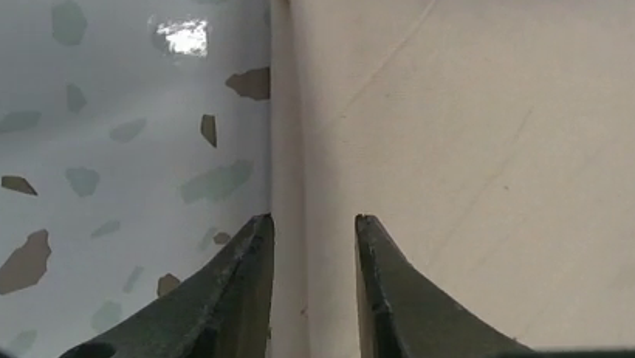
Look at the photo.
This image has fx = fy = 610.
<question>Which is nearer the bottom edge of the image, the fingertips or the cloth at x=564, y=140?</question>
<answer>the fingertips</answer>
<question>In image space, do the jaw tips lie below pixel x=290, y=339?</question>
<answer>no</answer>
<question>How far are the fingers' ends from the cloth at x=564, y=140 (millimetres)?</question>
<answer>121 millimetres</answer>
